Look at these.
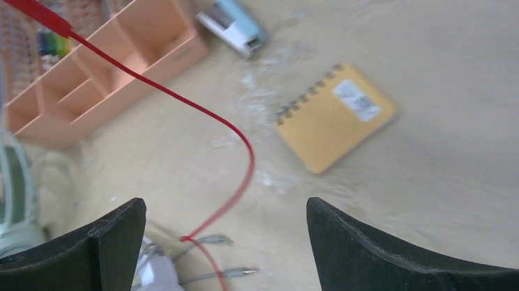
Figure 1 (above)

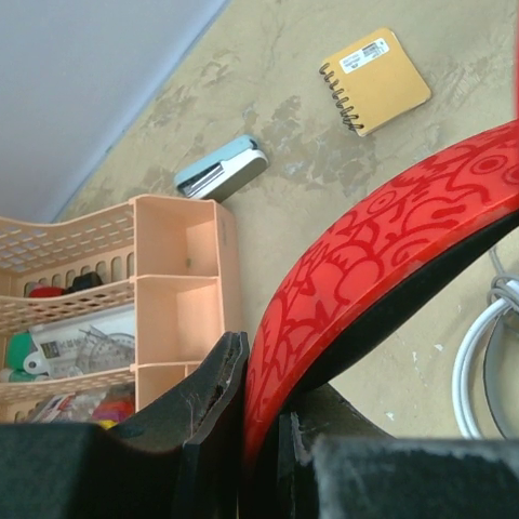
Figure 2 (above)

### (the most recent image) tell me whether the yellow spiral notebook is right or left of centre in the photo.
right

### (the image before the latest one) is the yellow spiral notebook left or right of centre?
right

